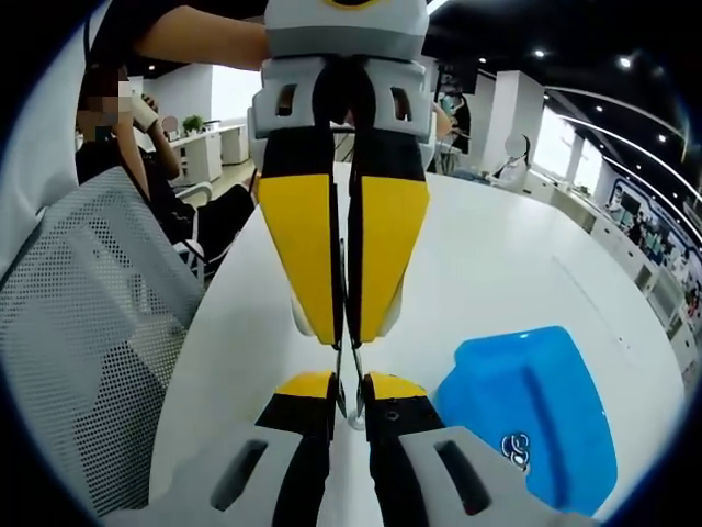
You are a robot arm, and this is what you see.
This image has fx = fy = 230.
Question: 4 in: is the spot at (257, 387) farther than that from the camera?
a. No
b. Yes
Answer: b

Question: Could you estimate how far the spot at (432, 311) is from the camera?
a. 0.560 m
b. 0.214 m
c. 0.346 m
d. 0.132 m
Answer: b

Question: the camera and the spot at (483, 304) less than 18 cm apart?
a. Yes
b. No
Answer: b

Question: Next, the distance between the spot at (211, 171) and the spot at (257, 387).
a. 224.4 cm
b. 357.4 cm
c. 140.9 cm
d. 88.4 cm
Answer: b

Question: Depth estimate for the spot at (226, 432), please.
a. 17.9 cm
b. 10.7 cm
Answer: b

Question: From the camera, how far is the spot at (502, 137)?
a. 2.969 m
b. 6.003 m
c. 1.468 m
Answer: a

